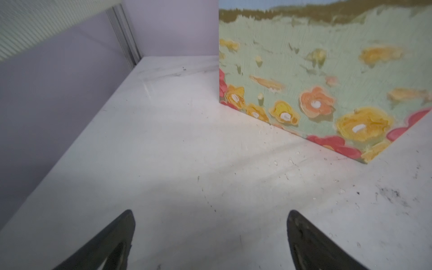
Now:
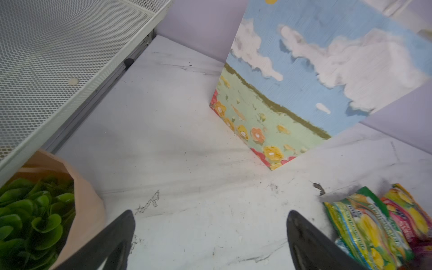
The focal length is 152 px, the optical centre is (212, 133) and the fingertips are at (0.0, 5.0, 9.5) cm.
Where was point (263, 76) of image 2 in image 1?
out of view
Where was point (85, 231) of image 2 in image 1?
out of view
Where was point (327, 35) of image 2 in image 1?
out of view
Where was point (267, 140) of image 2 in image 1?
[341, 102]
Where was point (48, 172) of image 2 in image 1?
out of view
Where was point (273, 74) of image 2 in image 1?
out of view
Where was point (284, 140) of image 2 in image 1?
[387, 81]
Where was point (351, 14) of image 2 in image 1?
out of view
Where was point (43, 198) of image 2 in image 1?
out of view
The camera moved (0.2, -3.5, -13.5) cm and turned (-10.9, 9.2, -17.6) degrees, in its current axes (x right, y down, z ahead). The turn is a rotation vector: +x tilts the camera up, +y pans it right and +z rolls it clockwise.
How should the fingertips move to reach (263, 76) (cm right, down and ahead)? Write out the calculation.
Match in image 1: out of view, so can't triangulate
Estimated depth ≈ 23.6 cm
Right of the camera ≈ 7.9 cm
Down from the camera ≈ -8.3 cm
From the fingertips = (right, down, depth) − fingertips = (7.9, -8.3, 23.6) − (0.0, 5.0, 9.5) = (7.9, -13.3, 14.1) cm
Is that point where the fingertips would close? no
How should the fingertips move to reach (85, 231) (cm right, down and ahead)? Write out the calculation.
Match in image 1: out of view, so can't triangulate
Estimated depth ≈ 15.2 cm
Right of the camera ≈ -12.8 cm
Down from the camera ≈ 9.3 cm
From the fingertips = (right, down, depth) − fingertips = (-12.8, 9.3, 15.2) − (0.0, 5.0, 9.5) = (-12.8, 4.3, 5.7) cm
Is that point where the fingertips would close? no
